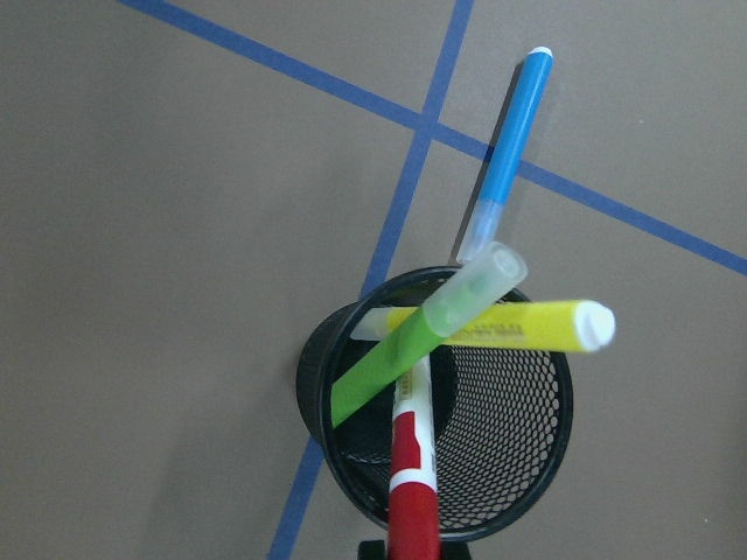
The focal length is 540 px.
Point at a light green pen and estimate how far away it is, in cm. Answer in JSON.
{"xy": [494, 273], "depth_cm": 14.2}
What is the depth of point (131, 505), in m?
0.24
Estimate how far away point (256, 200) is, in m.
0.27
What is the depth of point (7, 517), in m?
0.23
